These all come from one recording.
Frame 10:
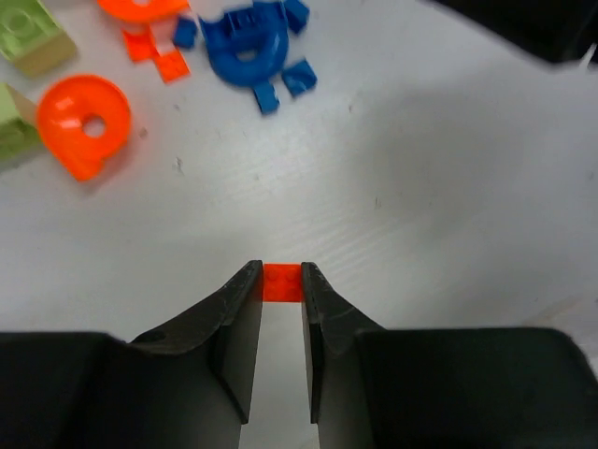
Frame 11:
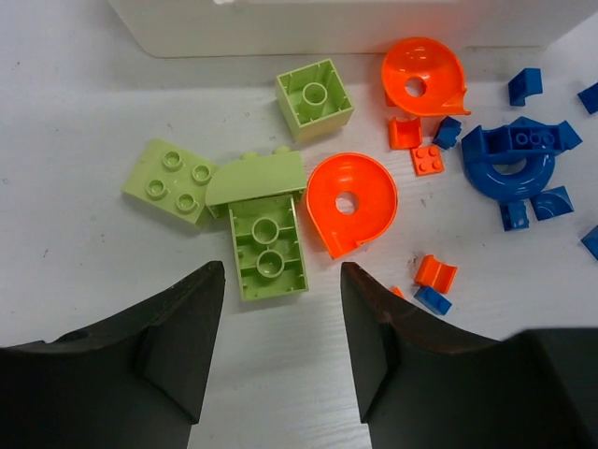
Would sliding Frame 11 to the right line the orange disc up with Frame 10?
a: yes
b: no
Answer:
b
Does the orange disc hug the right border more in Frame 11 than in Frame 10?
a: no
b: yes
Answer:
b
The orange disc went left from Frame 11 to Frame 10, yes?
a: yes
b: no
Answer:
a
